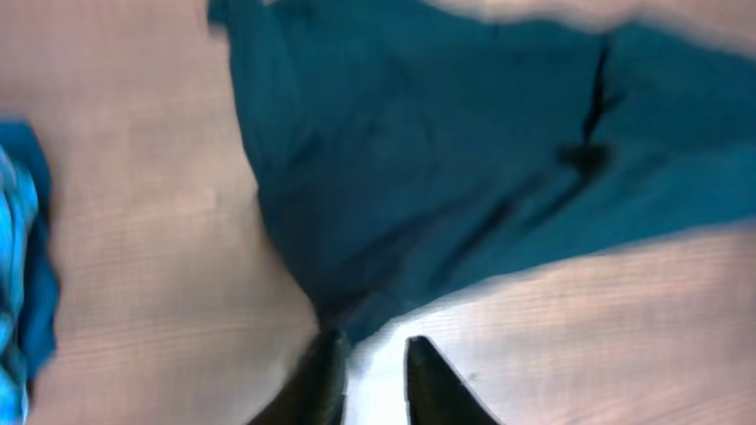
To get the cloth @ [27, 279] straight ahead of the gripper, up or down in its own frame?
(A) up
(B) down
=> (B)
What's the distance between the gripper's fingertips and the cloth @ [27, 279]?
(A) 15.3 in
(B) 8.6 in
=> (A)
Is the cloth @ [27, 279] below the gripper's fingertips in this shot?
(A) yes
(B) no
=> (B)
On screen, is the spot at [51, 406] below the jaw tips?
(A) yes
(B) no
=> (A)
